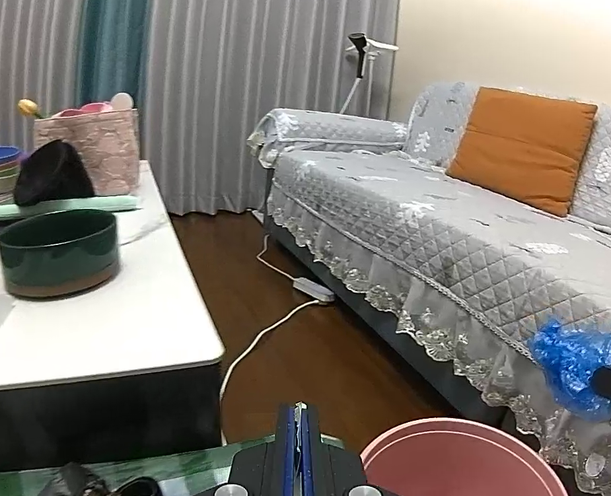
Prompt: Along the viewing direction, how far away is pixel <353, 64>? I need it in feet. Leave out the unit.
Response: 7.2

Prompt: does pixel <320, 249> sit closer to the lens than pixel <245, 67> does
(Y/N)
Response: Y.

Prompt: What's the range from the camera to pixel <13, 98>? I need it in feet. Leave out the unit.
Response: 5.0

